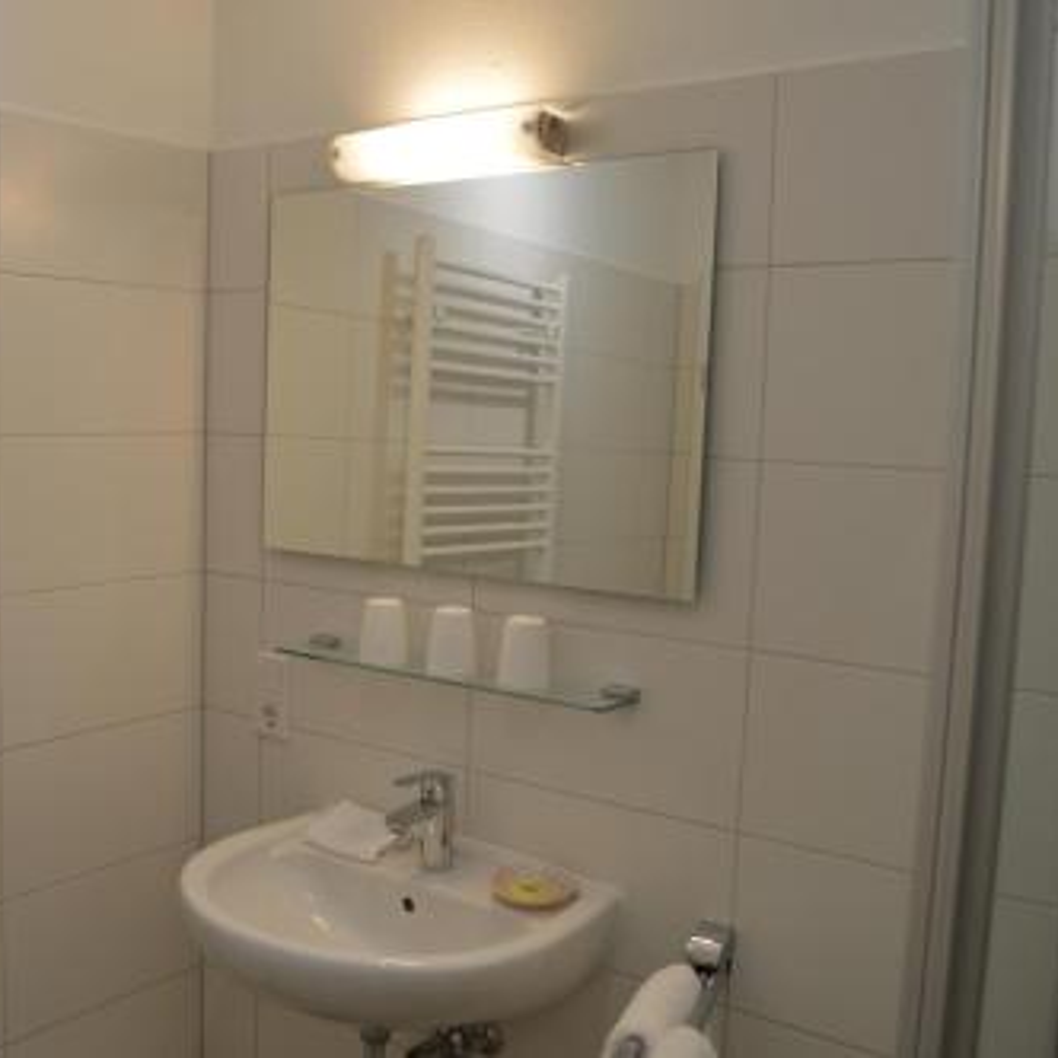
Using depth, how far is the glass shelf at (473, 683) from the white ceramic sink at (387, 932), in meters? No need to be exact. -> 0.4
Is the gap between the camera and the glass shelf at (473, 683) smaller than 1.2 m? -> Nope
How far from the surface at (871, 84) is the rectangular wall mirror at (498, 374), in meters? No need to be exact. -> 0.6
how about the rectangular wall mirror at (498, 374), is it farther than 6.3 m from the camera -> Nope
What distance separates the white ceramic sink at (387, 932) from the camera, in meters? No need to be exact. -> 2.6
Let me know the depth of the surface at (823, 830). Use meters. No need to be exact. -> 2.3
